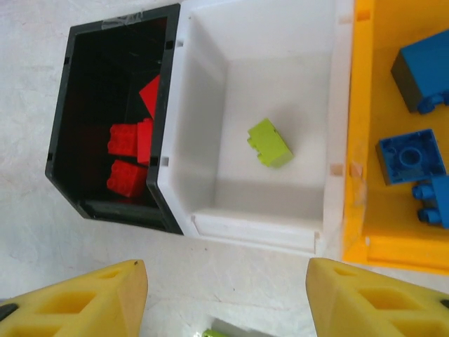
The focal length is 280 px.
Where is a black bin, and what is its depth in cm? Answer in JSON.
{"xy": [71, 92], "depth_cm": 24.6}
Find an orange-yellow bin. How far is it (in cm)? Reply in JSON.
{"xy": [358, 140], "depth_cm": 14.6}
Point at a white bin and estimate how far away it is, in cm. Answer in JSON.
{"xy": [204, 126], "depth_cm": 22.5}
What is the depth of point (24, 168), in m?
0.38
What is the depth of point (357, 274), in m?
0.08
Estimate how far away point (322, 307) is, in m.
0.08
